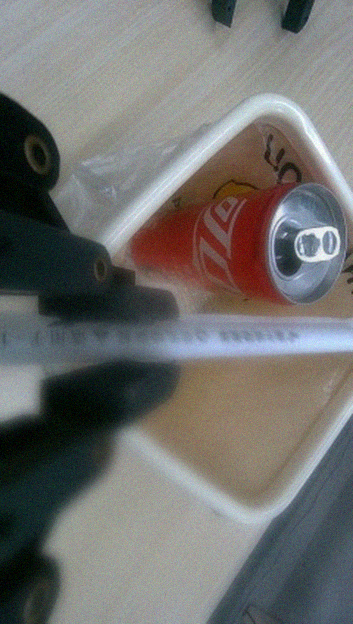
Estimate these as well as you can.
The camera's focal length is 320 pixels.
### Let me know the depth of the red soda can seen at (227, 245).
Close to 0.150 m.

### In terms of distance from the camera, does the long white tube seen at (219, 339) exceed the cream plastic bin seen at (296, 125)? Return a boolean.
False

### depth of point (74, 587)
Looks like 0.277 m.

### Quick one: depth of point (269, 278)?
0.136 m.

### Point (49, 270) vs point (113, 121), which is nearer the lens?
Point (49, 270) sits closer.

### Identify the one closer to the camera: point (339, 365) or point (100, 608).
point (339, 365)

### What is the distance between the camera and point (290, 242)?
Approximately 0.139 m.

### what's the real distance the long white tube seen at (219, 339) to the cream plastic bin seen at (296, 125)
Roughly 0.107 m.

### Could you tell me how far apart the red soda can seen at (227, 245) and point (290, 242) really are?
0.028 m or so.

